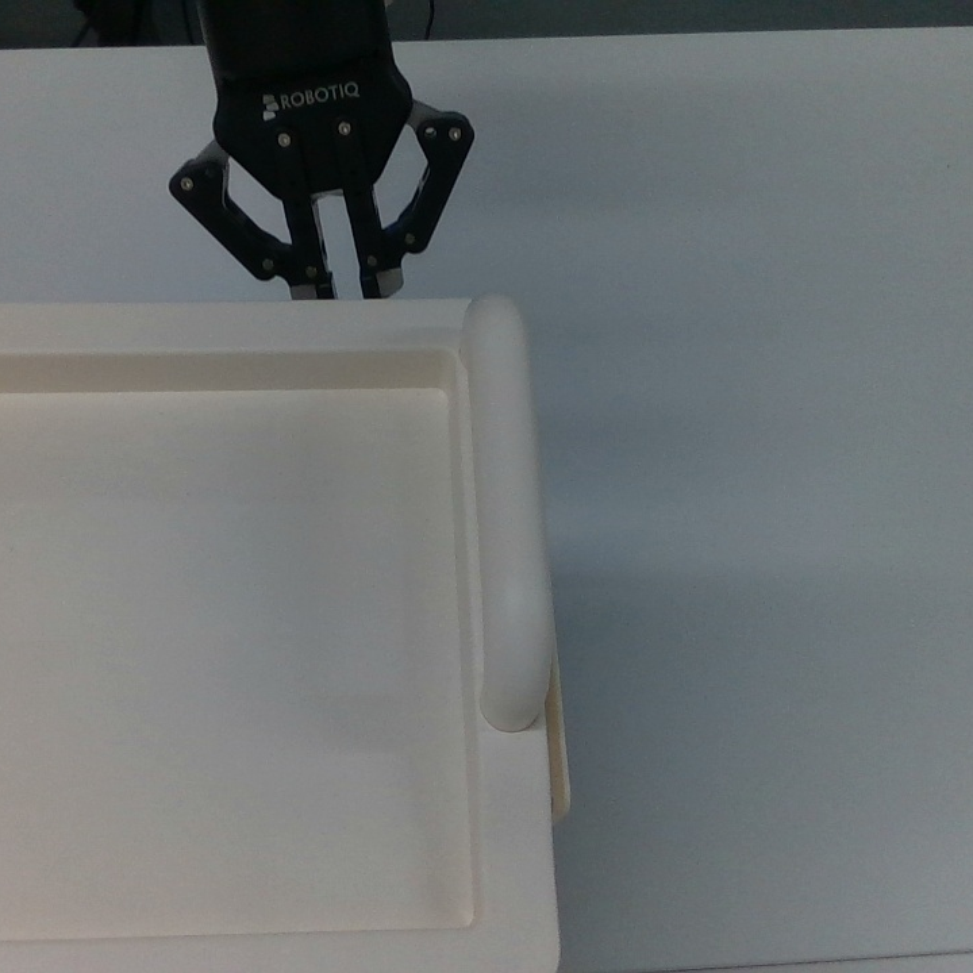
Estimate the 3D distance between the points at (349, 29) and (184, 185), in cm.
9.6
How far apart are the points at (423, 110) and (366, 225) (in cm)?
5.3
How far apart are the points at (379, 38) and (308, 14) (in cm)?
3.4
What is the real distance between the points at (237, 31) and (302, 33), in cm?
2.6
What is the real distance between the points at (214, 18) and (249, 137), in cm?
4.9
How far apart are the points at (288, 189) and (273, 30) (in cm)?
6.7
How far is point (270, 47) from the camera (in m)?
0.461
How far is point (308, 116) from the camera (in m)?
0.496
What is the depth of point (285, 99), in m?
0.493
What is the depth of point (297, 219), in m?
0.508
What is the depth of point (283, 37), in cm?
45.9
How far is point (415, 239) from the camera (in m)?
0.515
